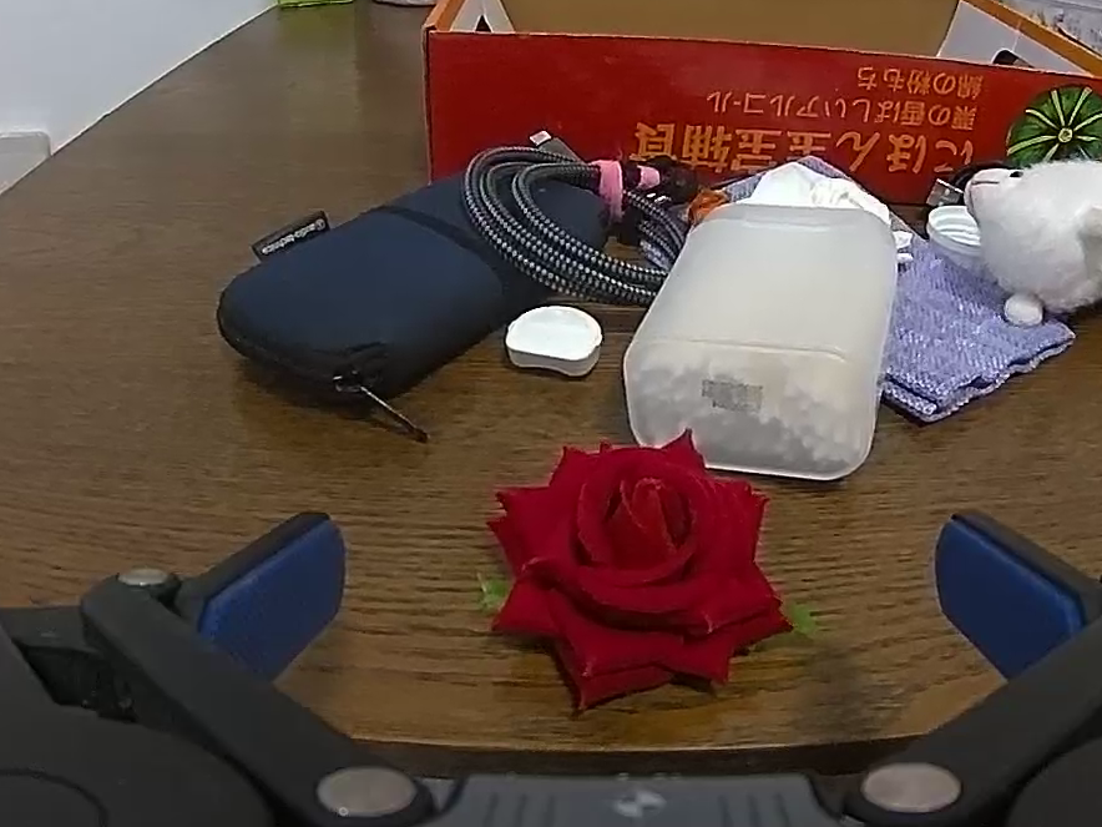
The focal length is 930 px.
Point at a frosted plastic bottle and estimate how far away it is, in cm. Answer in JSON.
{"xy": [763, 342], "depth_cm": 22.4}
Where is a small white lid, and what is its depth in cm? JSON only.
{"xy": [554, 342], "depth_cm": 28.1}
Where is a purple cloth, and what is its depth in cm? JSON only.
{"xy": [963, 329], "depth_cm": 30.3}
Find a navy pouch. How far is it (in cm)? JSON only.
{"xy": [364, 292], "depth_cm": 26.7}
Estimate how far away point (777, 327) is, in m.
0.229
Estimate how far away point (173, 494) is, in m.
0.221
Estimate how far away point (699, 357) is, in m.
0.226
